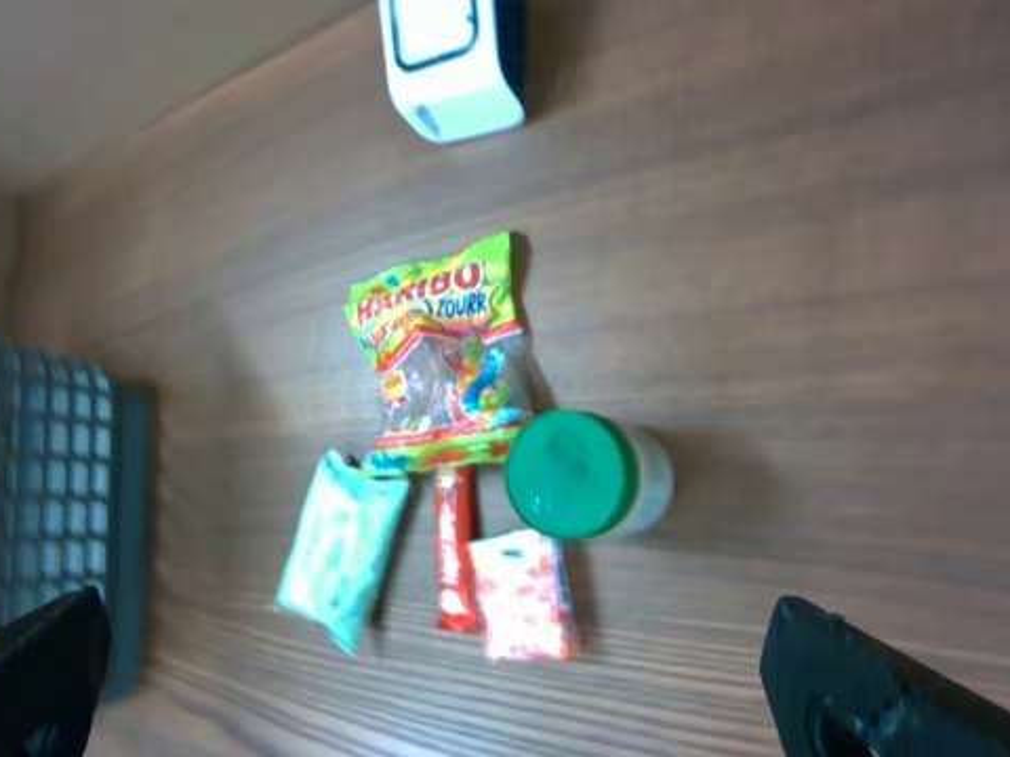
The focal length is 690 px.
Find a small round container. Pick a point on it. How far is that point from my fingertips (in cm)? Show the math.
Where the fingertips would meet: at (434, 626), depth ≈ 9.5 cm
Small round container: at (590, 465), depth ≈ 33.4 cm
Forward = object depth - fingertip depth = 33.4 - 9.5 = 23.9 cm
Right of the fingertips ≈ 7.6 cm
Down from the fingertips ≈ 0.9 cm
Straight-line distance = √(forward² + right² + down²) = √(23.9² + 7.6² + 0.9²) = 25.1 cm
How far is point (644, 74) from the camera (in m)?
0.441
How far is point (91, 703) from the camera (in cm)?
9.2
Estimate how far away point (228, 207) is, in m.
0.685
